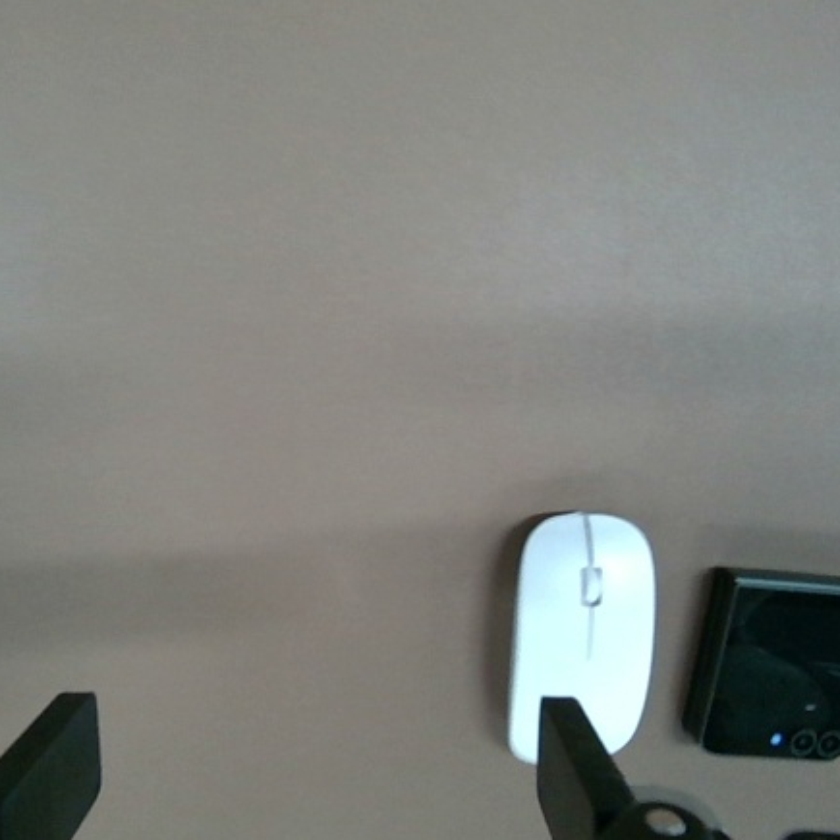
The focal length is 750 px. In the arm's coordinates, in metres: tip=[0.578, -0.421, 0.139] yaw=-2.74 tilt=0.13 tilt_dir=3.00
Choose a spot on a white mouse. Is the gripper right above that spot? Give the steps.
White mouse: pixel (584, 620)
Where the gripper would land: (302, 555)
Gap right in the picture ≈ 0.111 m
Gap up in the picture ≈ -0.026 m
Picture right, in the arm's axes = (cos(yaw), sin(yaw)) = (cos(-2.74), sin(-2.74)) = (-0.920, -0.391)
Picture up, in the arm's axes = (-sin(yaw), cos(yaw)) = (0.391, -0.920)
Move = gap right · picture right + gap up · picture up = 0.111 · (-0.920, -0.391) + (-0.026) · (0.391, -0.920) = (-0.112, -0.019) m
Target = tip + move = (0.578, -0.421) + (-0.112, -0.019) = (0.466, -0.440) m
Distance to move = √((-0.112)² + (-0.019)²) = 0.114 m
Lined up (within 0.02 m)? 0.114 ≥ 0.02, so no
